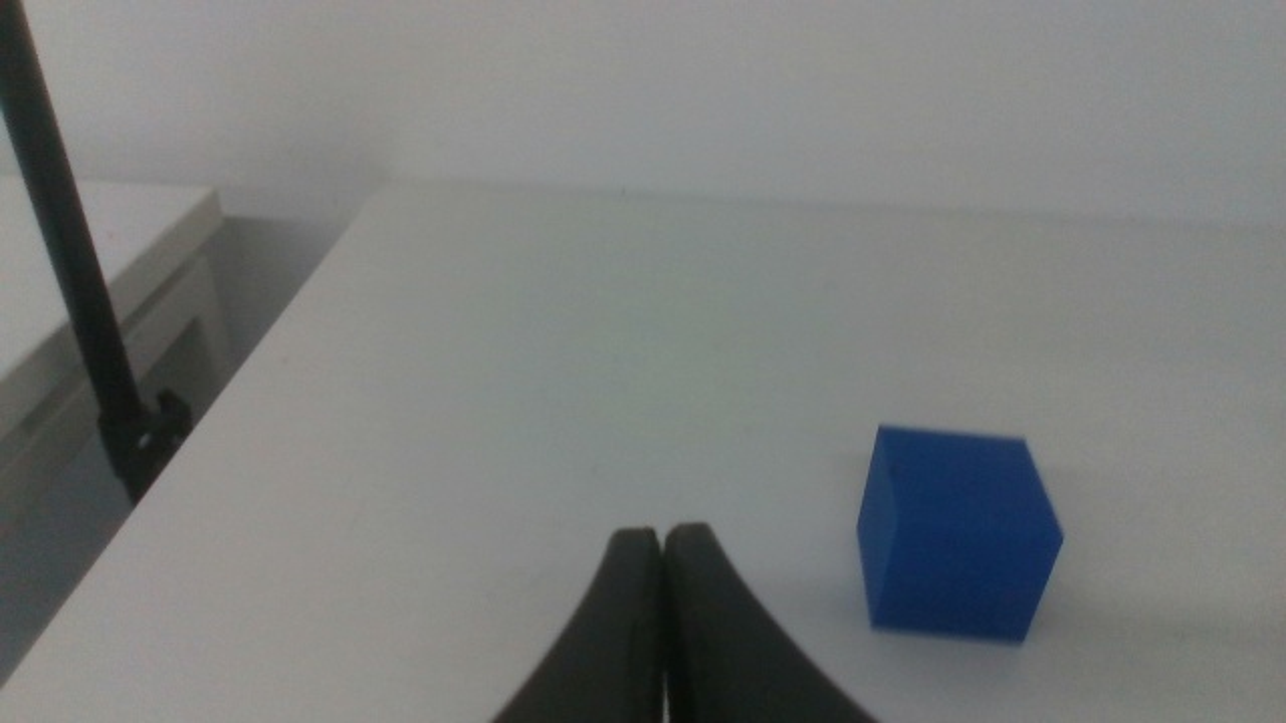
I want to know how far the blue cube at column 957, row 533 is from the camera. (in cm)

The camera is 28.1 cm from the blue cube at column 957, row 533.

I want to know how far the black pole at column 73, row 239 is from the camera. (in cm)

The camera is 39.5 cm from the black pole at column 73, row 239.

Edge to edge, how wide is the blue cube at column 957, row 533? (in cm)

Around 6.7 cm, I'd say.

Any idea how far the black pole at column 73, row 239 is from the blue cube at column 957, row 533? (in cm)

Roughly 37.6 cm.

